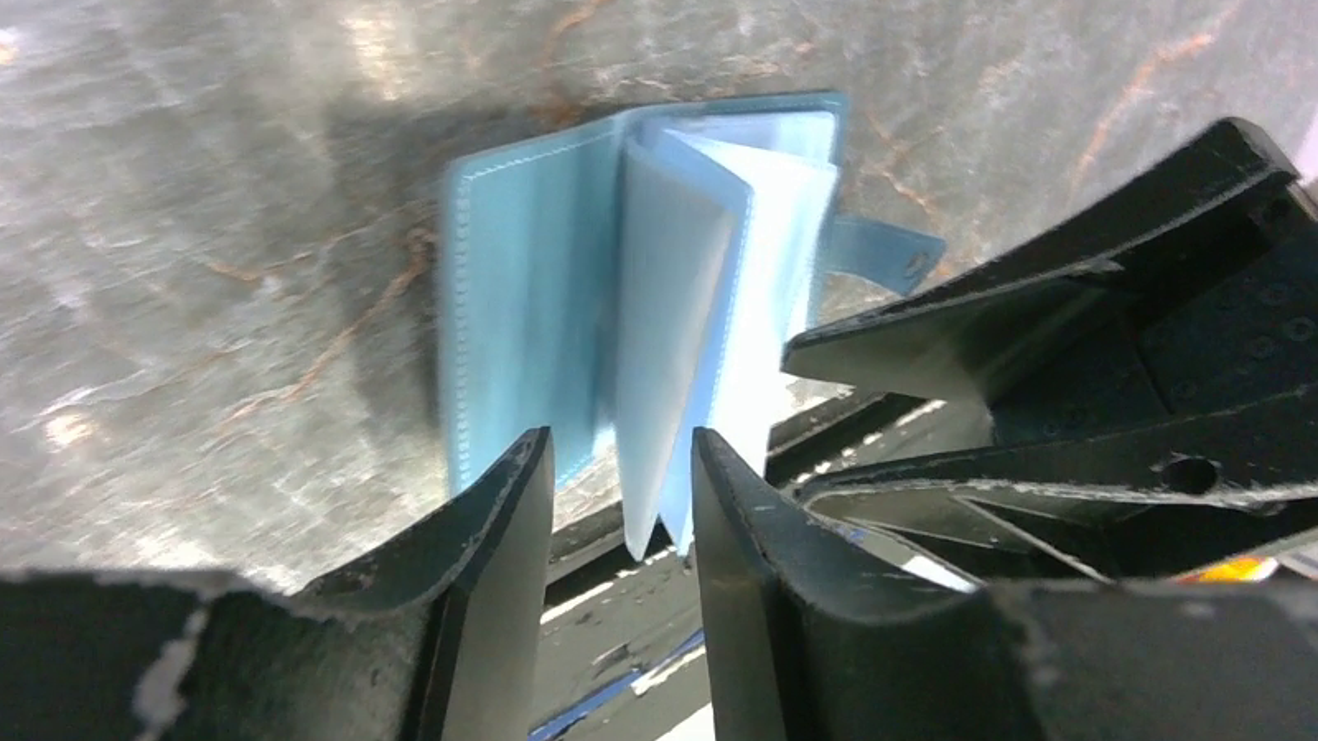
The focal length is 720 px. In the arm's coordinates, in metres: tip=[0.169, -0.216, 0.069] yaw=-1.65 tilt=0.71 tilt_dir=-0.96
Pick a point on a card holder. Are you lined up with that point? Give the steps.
Card holder: at (621, 321)
Where the gripper would land if lowered straight down: (517, 357)
Offset right in the picture ≈ 0.028 m
Offset up in the picture ≈ 0.006 m
Picture right, in the arm's axes = (cos(yaw), sin(yaw)) = (cos(-1.65), sin(-1.65)) = (-0.079, -0.997)
Picture up, in the arm's axes = (-sin(yaw), cos(yaw)) = (0.997, -0.079)
Move = offset right × picture right + offset up × picture up = 0.028 × (-0.079, -0.997) + 0.006 × (0.997, -0.079) = (0.004, -0.028) m
Target = tip + move = (0.169, -0.216) + (0.004, -0.028) = (0.173, -0.244) m
Length of the move = √(0.004² + (-0.028)²) = 0.028 m
Lined up (within 0.02 m)? 0.028 ≥ 0.02, so no
